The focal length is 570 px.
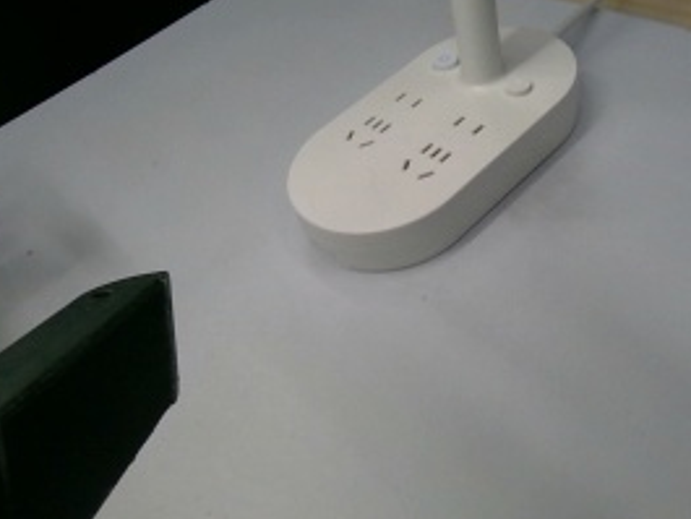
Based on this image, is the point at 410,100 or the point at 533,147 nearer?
the point at 533,147

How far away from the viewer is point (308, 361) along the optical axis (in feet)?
0.850

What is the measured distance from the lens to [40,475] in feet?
0.217

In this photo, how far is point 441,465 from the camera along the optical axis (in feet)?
0.695

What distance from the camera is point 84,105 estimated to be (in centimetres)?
48.2

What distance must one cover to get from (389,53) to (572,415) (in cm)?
28.7

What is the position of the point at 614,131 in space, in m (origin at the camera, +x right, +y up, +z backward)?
(0.144, 0.068, -0.292)

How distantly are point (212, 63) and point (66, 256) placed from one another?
0.200 m

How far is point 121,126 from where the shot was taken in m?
0.444

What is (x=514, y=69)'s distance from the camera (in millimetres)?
299

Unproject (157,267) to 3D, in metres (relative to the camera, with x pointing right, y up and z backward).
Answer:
(-0.105, -0.004, -0.329)

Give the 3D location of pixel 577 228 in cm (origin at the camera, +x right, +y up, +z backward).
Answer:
(11.0, 1.5, -26.0)

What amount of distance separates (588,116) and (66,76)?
0.499m

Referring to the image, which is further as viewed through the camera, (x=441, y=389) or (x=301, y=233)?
(x=301, y=233)

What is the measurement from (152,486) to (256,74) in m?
0.304

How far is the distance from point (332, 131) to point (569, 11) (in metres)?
0.198

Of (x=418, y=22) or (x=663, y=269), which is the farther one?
(x=418, y=22)

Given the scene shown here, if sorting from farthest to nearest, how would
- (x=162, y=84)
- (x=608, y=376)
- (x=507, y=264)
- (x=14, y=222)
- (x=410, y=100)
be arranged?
(x=162, y=84) → (x=14, y=222) → (x=410, y=100) → (x=507, y=264) → (x=608, y=376)

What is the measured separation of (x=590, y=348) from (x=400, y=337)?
0.080m

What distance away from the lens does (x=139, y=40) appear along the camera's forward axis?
0.591m

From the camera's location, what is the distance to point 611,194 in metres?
0.265

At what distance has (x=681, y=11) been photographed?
360mm

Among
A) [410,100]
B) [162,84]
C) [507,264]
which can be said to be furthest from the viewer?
[162,84]
